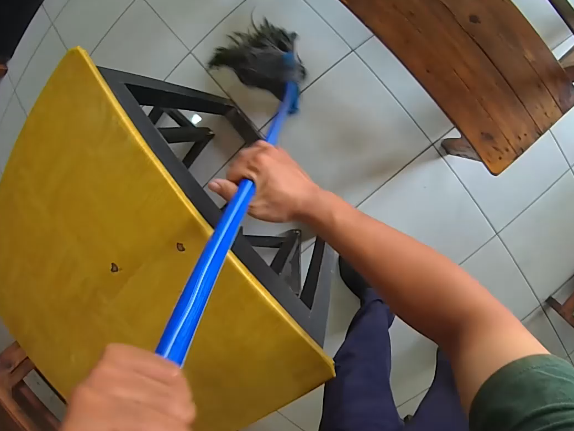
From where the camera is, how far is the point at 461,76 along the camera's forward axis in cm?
59.3

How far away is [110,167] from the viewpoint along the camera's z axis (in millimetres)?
400

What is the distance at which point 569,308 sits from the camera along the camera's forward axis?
92.1 cm

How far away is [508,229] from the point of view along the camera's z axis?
1.05m

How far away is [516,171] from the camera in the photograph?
98.2cm

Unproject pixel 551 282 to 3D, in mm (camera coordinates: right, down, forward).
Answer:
(1067, 270, 1062)

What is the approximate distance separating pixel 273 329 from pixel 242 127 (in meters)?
0.81

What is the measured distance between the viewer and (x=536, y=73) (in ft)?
1.81

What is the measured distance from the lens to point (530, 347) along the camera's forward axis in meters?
0.23

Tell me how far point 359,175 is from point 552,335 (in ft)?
3.62

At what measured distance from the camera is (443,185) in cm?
105.9

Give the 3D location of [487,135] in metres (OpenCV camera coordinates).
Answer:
(0.414, -0.176, 0.613)

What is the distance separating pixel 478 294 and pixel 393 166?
83.6cm

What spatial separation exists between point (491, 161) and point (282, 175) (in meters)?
0.49

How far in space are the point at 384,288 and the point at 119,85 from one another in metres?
0.49

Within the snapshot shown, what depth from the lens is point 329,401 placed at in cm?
71.9

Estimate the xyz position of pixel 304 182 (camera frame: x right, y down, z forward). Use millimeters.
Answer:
(21, -39, 410)
